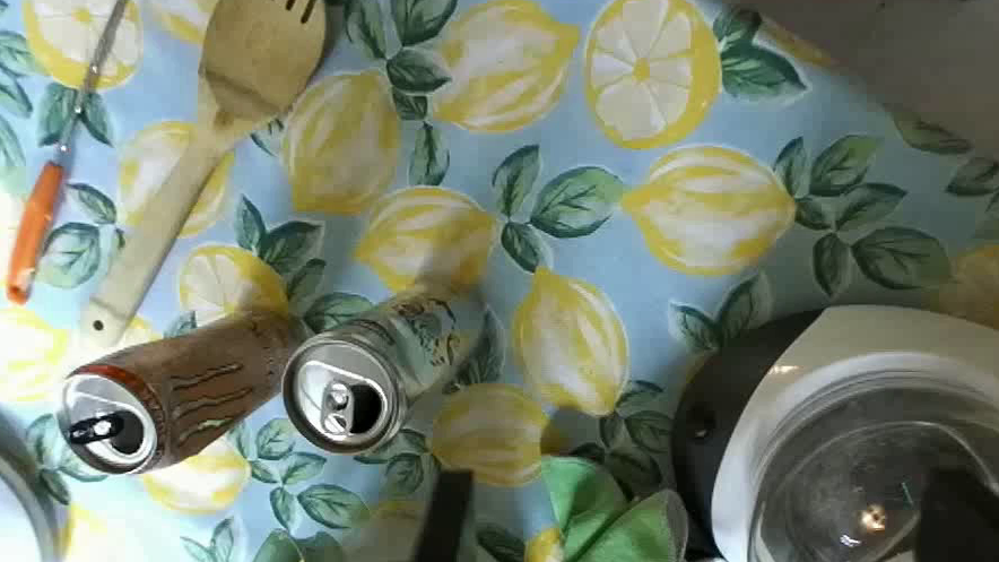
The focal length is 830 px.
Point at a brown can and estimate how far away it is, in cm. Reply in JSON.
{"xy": [209, 382], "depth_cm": 43.3}
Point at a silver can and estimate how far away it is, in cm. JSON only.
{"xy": [388, 364], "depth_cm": 36.1}
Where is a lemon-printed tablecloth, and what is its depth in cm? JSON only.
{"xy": [575, 133], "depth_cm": 46.1}
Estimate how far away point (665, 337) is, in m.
0.49
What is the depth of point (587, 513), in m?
0.51
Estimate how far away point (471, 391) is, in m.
0.52
